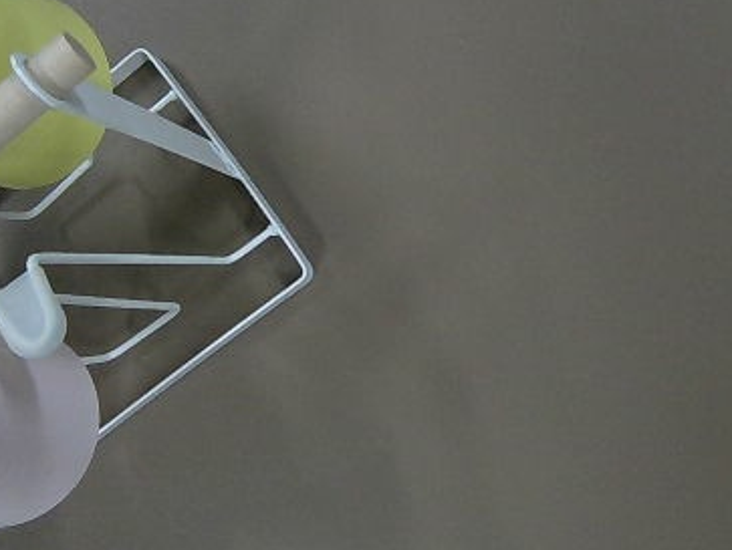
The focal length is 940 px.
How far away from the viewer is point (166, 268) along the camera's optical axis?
17.02 inches

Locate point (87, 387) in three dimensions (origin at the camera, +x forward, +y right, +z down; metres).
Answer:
(0.350, -0.104, 0.042)

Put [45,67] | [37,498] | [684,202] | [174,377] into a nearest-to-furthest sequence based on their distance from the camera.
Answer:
1. [45,67]
2. [37,498]
3. [684,202]
4. [174,377]

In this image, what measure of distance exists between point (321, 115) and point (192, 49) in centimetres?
6.9

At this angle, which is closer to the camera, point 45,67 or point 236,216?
point 45,67

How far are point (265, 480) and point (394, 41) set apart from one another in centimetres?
20.6

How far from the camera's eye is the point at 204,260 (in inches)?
15.57

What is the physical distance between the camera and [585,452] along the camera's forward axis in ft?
1.318

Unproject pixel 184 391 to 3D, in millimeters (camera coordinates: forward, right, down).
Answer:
(431, -83, 54)

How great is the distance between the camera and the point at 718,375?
0.394 m

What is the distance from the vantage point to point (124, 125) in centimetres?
30.5

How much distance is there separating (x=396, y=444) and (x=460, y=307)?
0.067 metres

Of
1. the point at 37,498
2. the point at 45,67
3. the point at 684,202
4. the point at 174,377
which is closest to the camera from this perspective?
the point at 45,67

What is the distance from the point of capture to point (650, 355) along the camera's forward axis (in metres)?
0.398

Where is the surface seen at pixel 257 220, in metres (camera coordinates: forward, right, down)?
(0.426, -0.050, -0.025)

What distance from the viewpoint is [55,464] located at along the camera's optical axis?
325 mm

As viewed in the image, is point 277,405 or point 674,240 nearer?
point 674,240

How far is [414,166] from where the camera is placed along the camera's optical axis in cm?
41.6

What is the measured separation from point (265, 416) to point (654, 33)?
239 millimetres

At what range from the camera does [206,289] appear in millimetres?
429

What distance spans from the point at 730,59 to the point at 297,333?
8.69 inches
